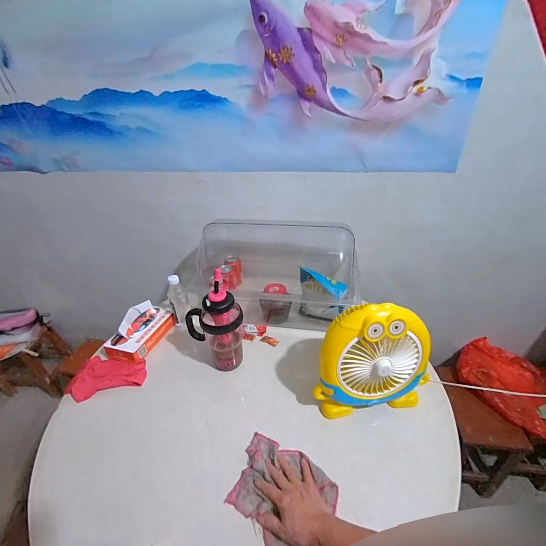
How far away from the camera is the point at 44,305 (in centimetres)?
149.7

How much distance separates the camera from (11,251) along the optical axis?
53.33 inches

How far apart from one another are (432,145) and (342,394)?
793 mm

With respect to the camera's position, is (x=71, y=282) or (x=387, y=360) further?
(x=71, y=282)

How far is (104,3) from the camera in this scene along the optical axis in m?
0.749

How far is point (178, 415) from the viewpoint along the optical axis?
698 mm

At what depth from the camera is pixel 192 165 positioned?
1.025 meters

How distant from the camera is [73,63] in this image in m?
0.875

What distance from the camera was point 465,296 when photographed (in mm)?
1195

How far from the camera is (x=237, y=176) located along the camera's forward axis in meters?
1.004

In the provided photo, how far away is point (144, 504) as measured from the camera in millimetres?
540

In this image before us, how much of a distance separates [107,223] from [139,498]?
1.085 metres

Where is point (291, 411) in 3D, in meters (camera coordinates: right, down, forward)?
(0.044, 0.332, 0.683)

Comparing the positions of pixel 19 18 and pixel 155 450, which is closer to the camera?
pixel 155 450

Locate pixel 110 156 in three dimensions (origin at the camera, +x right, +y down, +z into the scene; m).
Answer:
(-0.605, -0.434, 1.063)

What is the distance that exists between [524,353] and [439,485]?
88.8 cm

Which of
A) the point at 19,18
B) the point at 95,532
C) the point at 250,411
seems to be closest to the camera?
the point at 95,532

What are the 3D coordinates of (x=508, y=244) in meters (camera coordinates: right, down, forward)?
(0.845, -0.103, 1.023)

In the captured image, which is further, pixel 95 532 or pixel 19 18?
pixel 19 18

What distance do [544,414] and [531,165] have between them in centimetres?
86.1

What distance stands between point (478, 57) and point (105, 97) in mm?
1089

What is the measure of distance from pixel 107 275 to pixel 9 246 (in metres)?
0.444

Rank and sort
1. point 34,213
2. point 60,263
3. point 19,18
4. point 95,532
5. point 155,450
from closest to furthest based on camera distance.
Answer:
point 95,532
point 155,450
point 19,18
point 34,213
point 60,263
